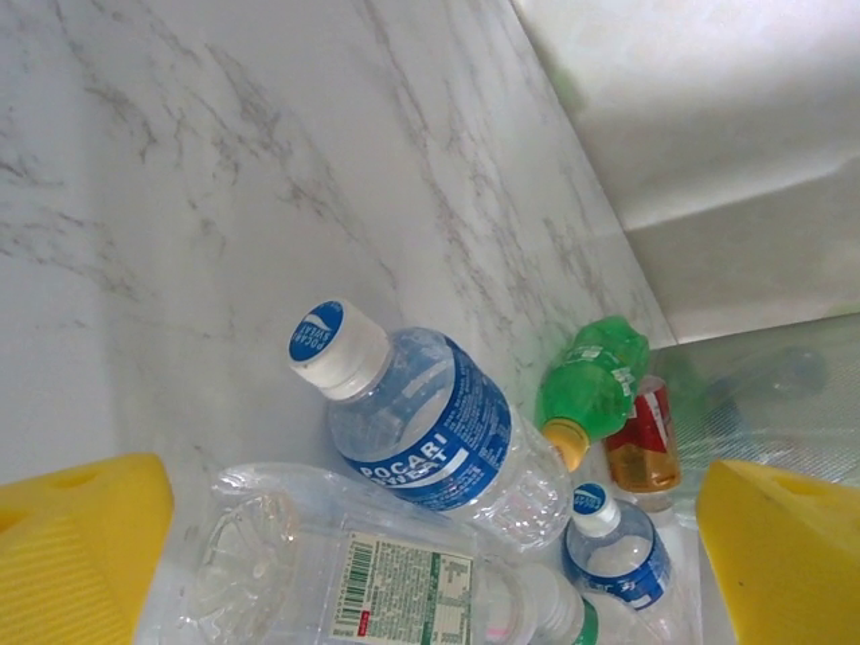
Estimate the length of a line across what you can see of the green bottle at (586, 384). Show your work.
Physical span ≈ 6.3 cm
Edge pixels: (557, 359), (625, 419)
Span in pixels = sqrt((625 - 557)^2 + (419 - 359)^2) = 91 px
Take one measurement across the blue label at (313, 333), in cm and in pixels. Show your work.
Physical span ≈ 2.4 cm
Edge pixels: (294, 361), (337, 302)
Span in pixels = sqrt((337 - 294)^2 + (361 - 302)^2) = 73 px
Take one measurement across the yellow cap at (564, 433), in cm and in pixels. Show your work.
Physical span ≈ 3.0 cm
Edge pixels: (553, 418), (583, 458)
Span in pixels = sqrt((583 - 553)^2 + (458 - 418)^2) = 50 px
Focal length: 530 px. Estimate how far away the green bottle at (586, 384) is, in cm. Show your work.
Distance from the camera = focal length * physical span / span in pixels = 530 * 6.3 / 91 = 36.7 cm
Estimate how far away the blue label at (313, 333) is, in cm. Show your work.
Distance from the camera = focal length * physical span / span in pixels = 530 * 2.4 / 73 = 17.4 cm
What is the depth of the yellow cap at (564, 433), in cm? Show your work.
Distance from the camera = focal length * physical span / span in pixels = 530 * 3.0 / 50 = 31.8 cm
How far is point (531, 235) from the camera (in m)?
0.426
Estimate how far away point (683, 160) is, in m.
0.577
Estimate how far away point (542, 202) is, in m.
0.457
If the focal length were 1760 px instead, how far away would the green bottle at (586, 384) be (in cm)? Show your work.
Distance from the camera = focal length * physical span / span in pixels = 1760 * 6.3 / 91 = 121.8 cm
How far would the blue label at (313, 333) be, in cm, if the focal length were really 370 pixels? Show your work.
Distance from the camera = focal length * physical span / span in pixels = 370 * 2.4 / 73 = 12.2 cm
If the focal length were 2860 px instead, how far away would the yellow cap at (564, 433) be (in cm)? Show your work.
Distance from the camera = focal length * physical span / span in pixels = 2860 * 3.0 / 50 = 171.6 cm
